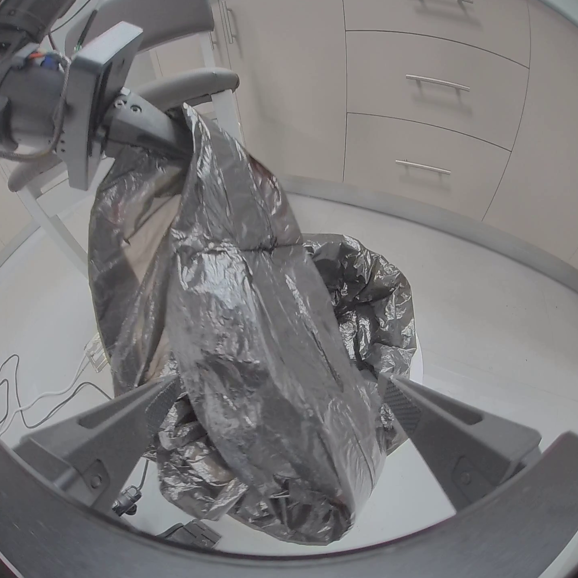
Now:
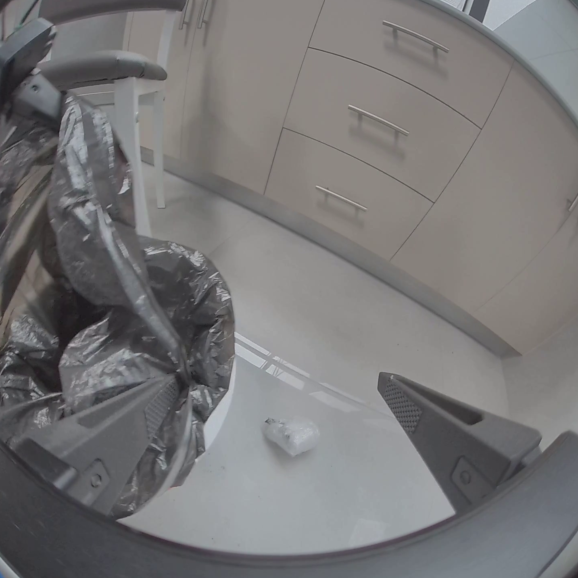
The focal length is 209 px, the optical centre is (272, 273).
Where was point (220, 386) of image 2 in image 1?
[408, 346]
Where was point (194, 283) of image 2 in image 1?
[358, 264]
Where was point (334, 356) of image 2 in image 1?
[452, 327]
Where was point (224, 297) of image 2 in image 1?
[391, 268]
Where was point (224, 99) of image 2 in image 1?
[280, 102]
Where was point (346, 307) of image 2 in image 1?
[451, 276]
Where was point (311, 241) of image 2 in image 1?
[398, 217]
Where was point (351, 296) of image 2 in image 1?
[453, 264]
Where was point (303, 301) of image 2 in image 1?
[409, 278]
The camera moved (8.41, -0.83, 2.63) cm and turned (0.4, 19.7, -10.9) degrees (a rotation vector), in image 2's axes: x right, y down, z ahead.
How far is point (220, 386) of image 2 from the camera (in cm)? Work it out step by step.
Same point in image 1: (408, 346)
Lens distortion: too large to triangulate
Depth by eye ≈ 15.0 cm
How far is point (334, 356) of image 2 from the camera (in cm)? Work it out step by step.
Same point in image 1: (452, 327)
Lens distortion: too large to triangulate
Depth by eye ≈ 46.6 cm
